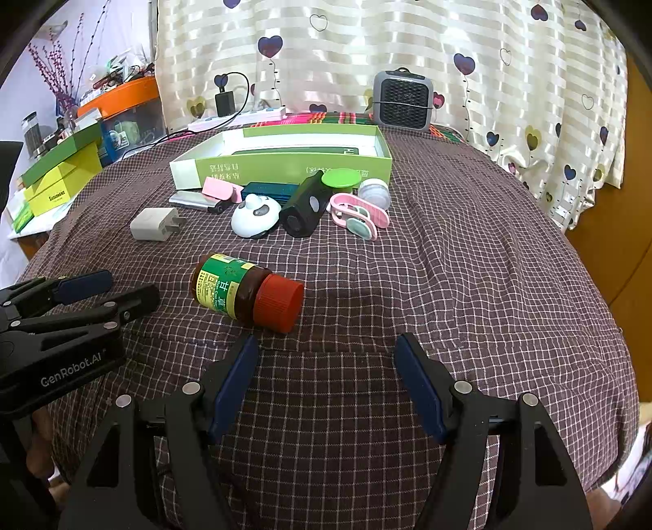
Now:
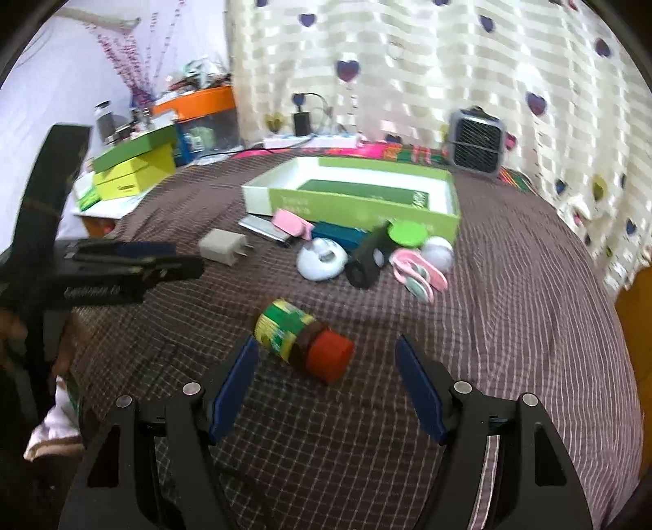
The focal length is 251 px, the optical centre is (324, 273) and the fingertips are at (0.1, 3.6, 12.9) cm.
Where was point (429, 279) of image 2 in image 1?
[370, 217]
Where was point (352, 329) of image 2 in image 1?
[298, 274]
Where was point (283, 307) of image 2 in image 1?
[221, 259]
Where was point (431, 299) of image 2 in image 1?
[375, 234]
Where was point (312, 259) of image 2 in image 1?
[246, 216]
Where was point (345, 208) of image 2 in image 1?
[275, 165]
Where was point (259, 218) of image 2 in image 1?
[189, 192]
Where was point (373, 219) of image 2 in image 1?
[304, 173]
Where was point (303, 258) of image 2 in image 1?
[236, 217]
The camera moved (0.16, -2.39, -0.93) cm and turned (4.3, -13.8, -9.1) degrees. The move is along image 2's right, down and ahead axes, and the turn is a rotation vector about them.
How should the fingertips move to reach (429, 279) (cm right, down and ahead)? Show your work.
Match in image 1: (370, 217)
Lens distortion: small
Without the rotation = (370, 217) rotated by (-4.3, 13.8, 9.1) degrees = (443, 246)
Shift in y = 246 - 279 = -33 px
Pixels from centre = 246 - 273 = -27 px
Depth = (focal length · move down - pixels from centre · move ahead) / shift = (251 · (-2.39) - (-27) · (-0.93)) / (-33) = (-599.89 - 25.11) / (-33) = -625 / (-33) = 18.9 cm
Right of the camera ≈ 8.5 cm
Down from the camera ≈ 0.5 cm
Offset = (right, down, depth) - fingertips = (8.5, 0.5, 18.9) - (0.1, 3.6, 12.9) = (8.4, -3.1, 6.0) cm
If I closed now, would that point be between the fingertips? no
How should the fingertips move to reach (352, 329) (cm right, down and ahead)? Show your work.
Match in image 1: (298, 274)
Lens distortion: small
Without the rotation = (298, 274) rotated by (-4.3, 13.8, 9.1) degrees = (357, 294)
Shift in y = 294 - 329 = -35 px
Pixels from centre = 294 - 273 = 21 px
Depth = (focal length · move down - pixels from centre · move ahead) / shift = (251 · (-2.39) - 21 · (-0.93)) / (-35) = (-599.89 - (-19.53)) / (-35) = -580.36 / (-35) = 16.6 cm
Right of the camera = (x - centre x) · depth / focal length = (352 - 324) · 16.6 / 251 = 1.9 cm
Down from the camera = (y - centre y) · depth / focal length = (329 - 273) · 16.6 / 251 = 3.7 cm
Offset = (right, down, depth) - fingertips = (1.9, 3.7, 16.6) - (0.1, 3.6, 12.9) = (1.8, 0.1, 3.7) cm
If I closed now, would that point be between the fingertips? no
